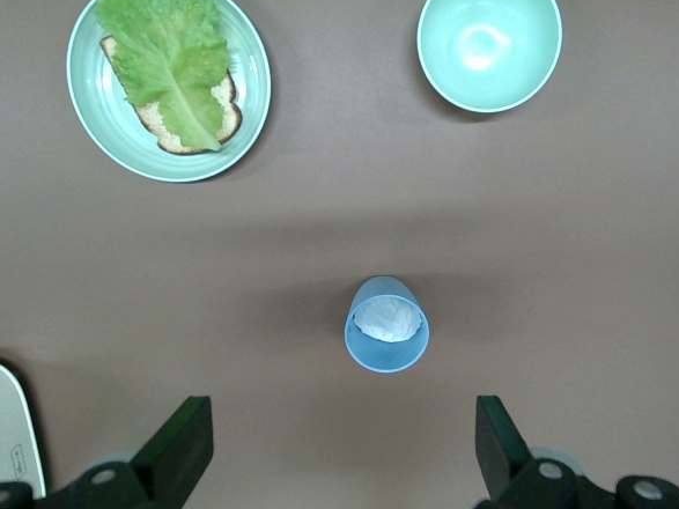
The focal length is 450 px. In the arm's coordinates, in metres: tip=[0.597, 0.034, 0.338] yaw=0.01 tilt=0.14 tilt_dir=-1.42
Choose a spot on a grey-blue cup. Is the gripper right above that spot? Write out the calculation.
Grey-blue cup: at (378, 355)
Spot straight below the gripper: (358, 222)
Gap right in the image: about 0.019 m
Gap up in the image: about -0.123 m
Image right, in the arm's axes = (cos(yaw), sin(yaw)) = (cos(0.01), sin(0.01)) = (1.000, 0.010)
Image up, in the arm's axes = (-sin(yaw), cos(yaw)) = (-0.010, 1.000)
Move = gap right * image right + gap up * image up = 0.019 * (1.000, 0.010) + (-0.123) * (-0.010, 1.000) = (0.020, -0.123) m
Target = tip + move = (0.597, 0.034) + (0.020, -0.123) = (0.617, -0.089) m
Distance to move = sqrt(0.020^2 + (-0.123)^2) = 0.125 m
Lined up (within 0.02 m)? 0.125 >= 0.02, so no
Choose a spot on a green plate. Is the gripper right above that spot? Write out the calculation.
Green plate: at (109, 118)
Spot straight below the gripper: (358, 222)
Gap right in the image: about -0.257 m
Gap up in the image: about 0.118 m
Image right, in the arm's axes = (cos(yaw), sin(yaw)) = (cos(0.01), sin(0.01)) = (1.000, 0.010)
Image up, in the arm's axes = (-sin(yaw), cos(yaw)) = (-0.010, 1.000)
Move = gap right * image right + gap up * image up = -0.257 * (1.000, 0.010) + 0.118 * (-0.010, 1.000) = (-0.258, 0.115) m
Target = tip + move = (0.597, 0.034) + (-0.258, 0.115) = (0.339, 0.149) m
Distance to move = sqrt((-0.258)^2 + 0.115^2) = 0.282 m
Lined up (within 0.02 m)? 0.282 >= 0.02, so no
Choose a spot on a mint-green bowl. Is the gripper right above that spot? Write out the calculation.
Mint-green bowl: at (489, 34)
Spot straight below the gripper: (358, 222)
Gap right in the image: about 0.140 m
Gap up in the image: about 0.196 m
Image right, in the arm's axes = (cos(yaw), sin(yaw)) = (cos(0.01), sin(0.01)) = (1.000, 0.010)
Image up, in the arm's axes = (-sin(yaw), cos(yaw)) = (-0.010, 1.000)
Move = gap right * image right + gap up * image up = 0.140 * (1.000, 0.010) + 0.196 * (-0.010, 1.000) = (0.138, 0.197) m
Target = tip + move = (0.597, 0.034) + (0.138, 0.197) = (0.735, 0.231) m
Distance to move = sqrt(0.138^2 + 0.197^2) = 0.241 m
Lined up (within 0.02 m)? 0.241 >= 0.02, so no
